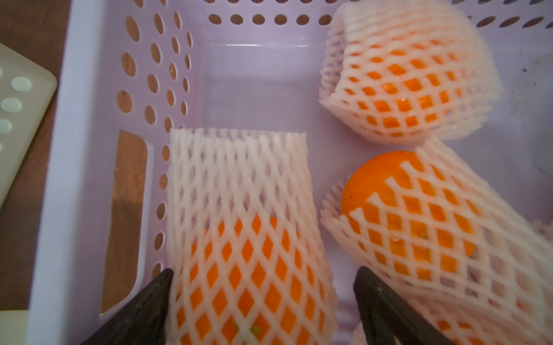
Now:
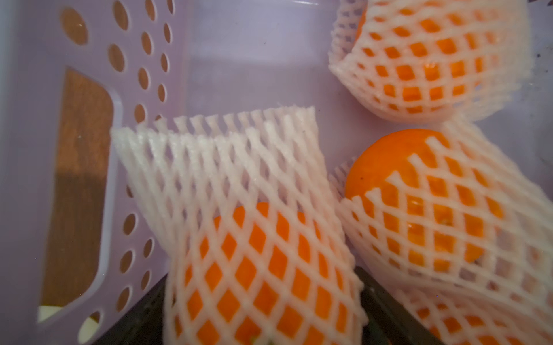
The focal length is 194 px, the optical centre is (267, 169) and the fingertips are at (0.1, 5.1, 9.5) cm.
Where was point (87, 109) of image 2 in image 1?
[123, 147]
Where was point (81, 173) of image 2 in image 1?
[119, 199]
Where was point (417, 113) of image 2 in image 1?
[399, 136]
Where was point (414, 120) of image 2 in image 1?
[398, 142]
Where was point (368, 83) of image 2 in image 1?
[353, 114]
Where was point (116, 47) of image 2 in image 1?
[149, 106]
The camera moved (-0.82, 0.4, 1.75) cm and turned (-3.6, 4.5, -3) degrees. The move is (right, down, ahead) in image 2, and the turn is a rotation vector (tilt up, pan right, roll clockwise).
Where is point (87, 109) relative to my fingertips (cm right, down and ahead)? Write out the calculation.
In image 1: (123, 147)
Lens distortion: small, but non-square pixels can throw off triangulation
Depth ≈ 12.0 cm
Right of the camera ≈ -11.1 cm
Down from the camera ≈ -3.5 cm
Offset = (right, down, depth) - fingertips = (-11.1, -3.5, 12.0) - (0.1, 5.1, 9.5) = (-11.2, -8.6, 2.5) cm
Between the fingers? no
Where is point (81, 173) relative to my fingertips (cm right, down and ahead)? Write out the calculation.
In image 1: (119, 199)
Lens distortion: small
With the camera's turn undone = (119, 199) rotated by (3.6, -4.5, 3) degrees = (93, 180)
Disparity in x = 93 - 81 = 12 px
Pixels from centre = 93 - 267 = -174 px
Depth = (focal length × move right - pixels from centre × move ahead) / disparity = (194 × (-0.82) - (-174) × 1.75) / 12 = (-159.08 - (-304.5)) / 12 = 145.42 / 12 = 12.1 cm
Right of the camera = (x - centre x) × depth / focal length = (81 - 267) × 12.1 / 194 = -11.6 cm
Down from the camera = (y - centre y) × depth / focal length = (173 - 169) × 12.1 / 194 = 0.2 cm
Offset = (right, down, depth) - fingertips = (-11.6, 0.2, 12.1) - (0.1, 5.1, 9.5) = (-11.7, -4.9, 2.6) cm
Between the fingers? no
